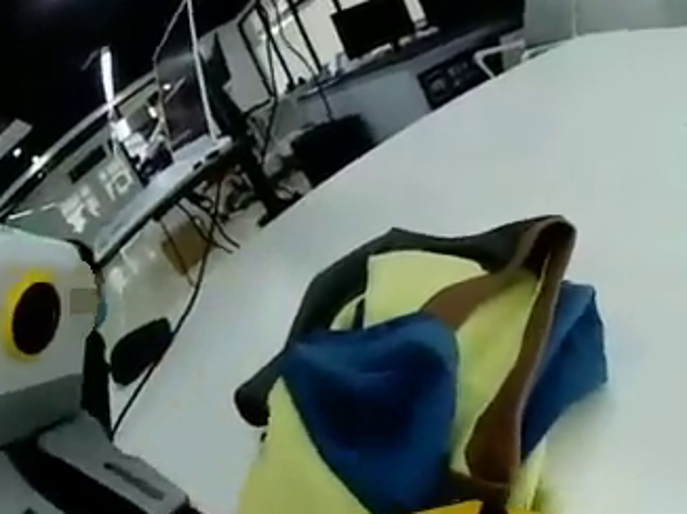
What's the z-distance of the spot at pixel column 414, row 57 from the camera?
About 79.8 inches.
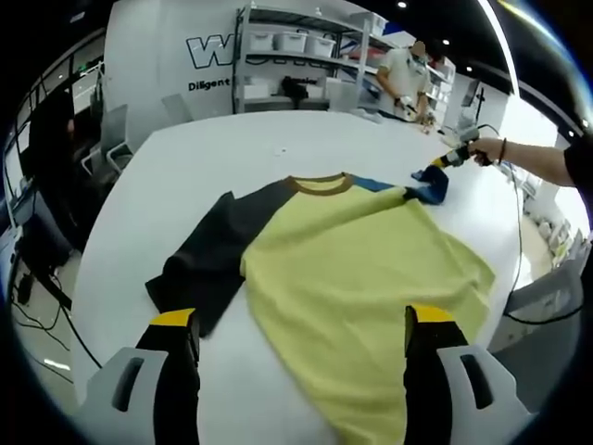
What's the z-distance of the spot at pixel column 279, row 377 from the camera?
About 5.3 inches.
